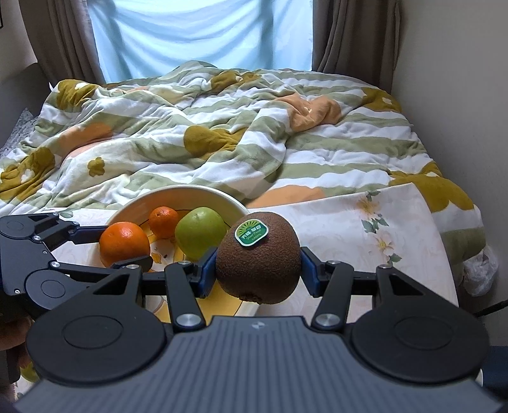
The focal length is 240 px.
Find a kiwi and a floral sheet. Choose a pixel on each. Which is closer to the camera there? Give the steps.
Kiwi: at (258, 257), depth ~ 11.0 cm
Floral sheet: at (365, 235), depth ~ 25.1 cm
Comparison: 11.0 < 25.1
Answer: kiwi
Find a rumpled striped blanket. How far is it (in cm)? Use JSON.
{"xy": [222, 133], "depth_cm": 65.3}
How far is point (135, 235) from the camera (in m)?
0.206
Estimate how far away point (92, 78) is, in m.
1.016
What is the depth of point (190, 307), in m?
0.064
